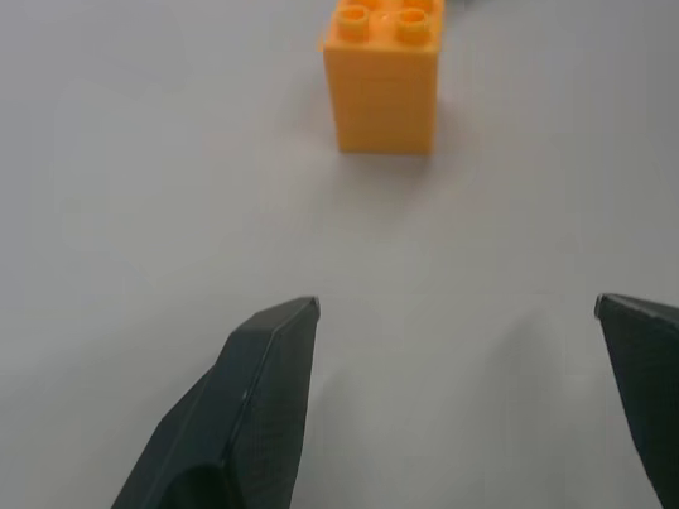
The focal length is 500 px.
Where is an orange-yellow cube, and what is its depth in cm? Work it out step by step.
Position in the image: (381, 63)
Endpoints: (323, 60), (437, 68)
Apparent size = √((437 − 323)² + (68 − 60)²) = 114 px
Physical size ≈ 3.0 cm
Depth = focal length × physical size / apparent size = 500 × 3.0 / 114 = 13.2 cm
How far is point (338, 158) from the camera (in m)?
0.15
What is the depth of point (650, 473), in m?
0.08
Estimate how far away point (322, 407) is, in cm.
10.4
